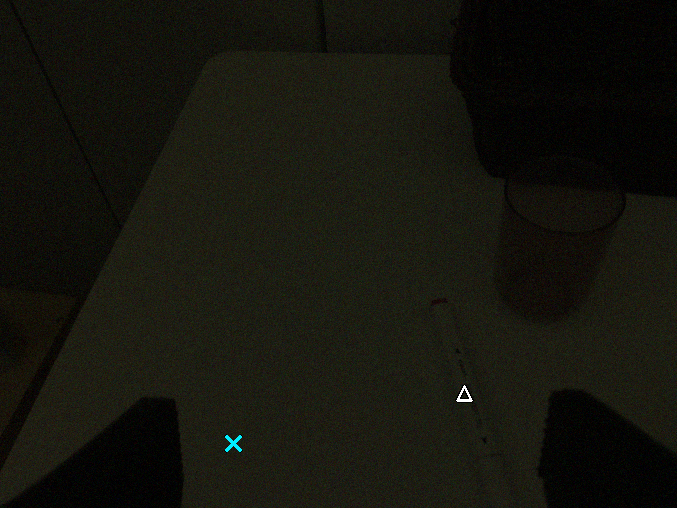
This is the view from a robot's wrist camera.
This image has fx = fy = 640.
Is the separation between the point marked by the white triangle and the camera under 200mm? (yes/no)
No.
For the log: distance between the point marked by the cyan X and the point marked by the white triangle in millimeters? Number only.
149
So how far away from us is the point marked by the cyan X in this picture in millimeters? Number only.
405
